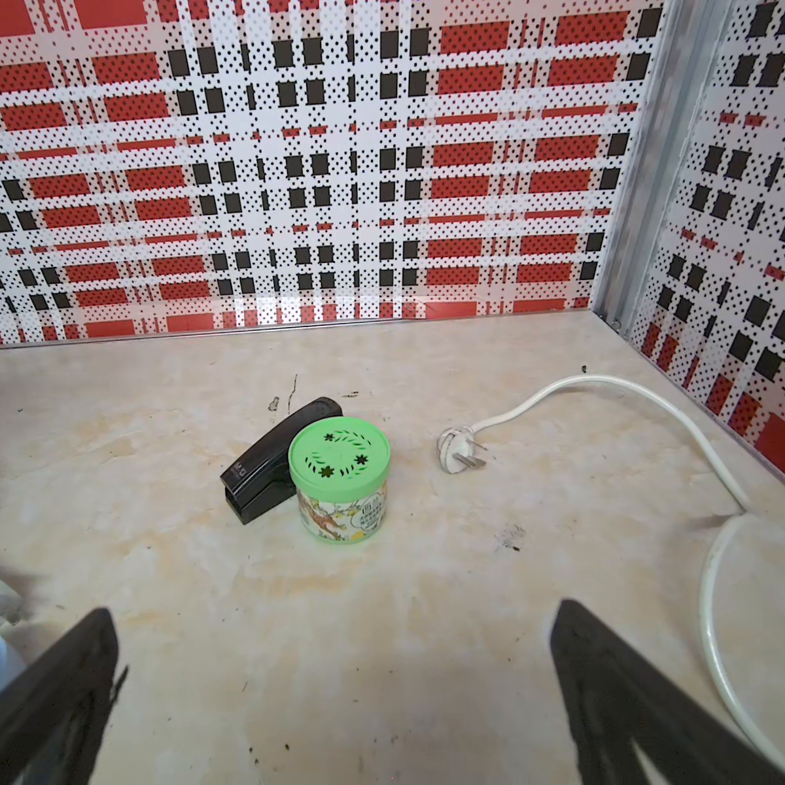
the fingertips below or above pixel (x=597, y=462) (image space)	below
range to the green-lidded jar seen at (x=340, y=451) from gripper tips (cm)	20.0
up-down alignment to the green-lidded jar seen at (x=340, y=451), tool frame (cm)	8.3 down
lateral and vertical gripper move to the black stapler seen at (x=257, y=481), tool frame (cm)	4.6 left, 10.8 down
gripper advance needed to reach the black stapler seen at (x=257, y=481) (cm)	18.4
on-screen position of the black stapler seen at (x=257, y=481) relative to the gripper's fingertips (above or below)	above
